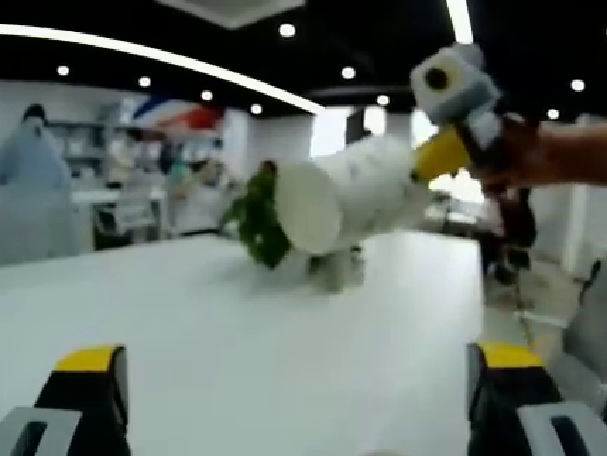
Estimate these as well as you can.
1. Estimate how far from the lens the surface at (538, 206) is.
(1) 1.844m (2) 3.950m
(2)
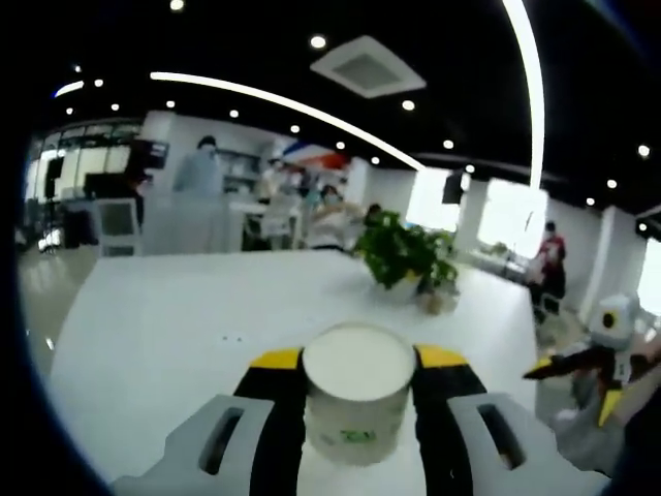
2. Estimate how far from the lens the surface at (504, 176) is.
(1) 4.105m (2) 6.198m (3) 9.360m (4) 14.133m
(1)
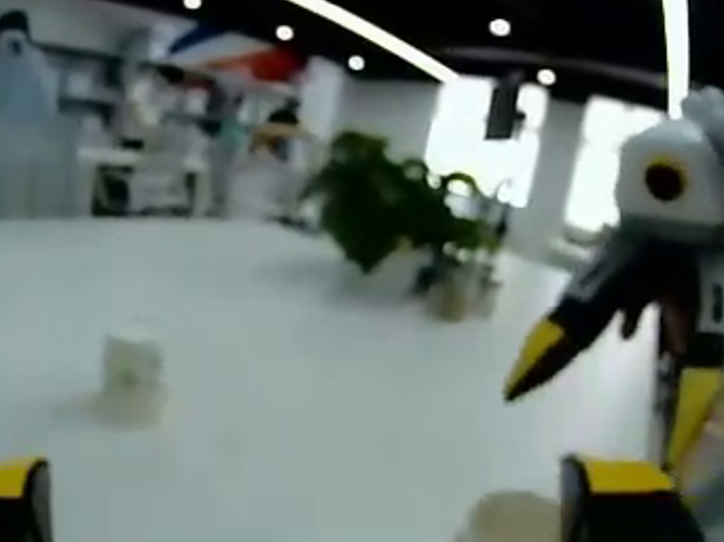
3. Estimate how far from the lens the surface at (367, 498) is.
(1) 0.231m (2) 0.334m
(2)
